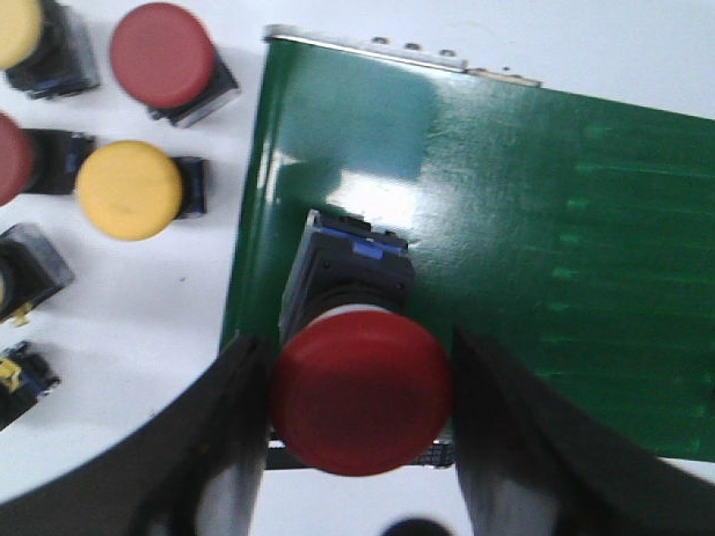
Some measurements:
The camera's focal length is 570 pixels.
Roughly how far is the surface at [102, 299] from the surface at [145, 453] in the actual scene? 24.7 centimeters
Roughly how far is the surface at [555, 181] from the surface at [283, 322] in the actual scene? 13.3 centimeters
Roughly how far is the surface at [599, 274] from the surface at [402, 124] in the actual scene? 10.5 centimeters
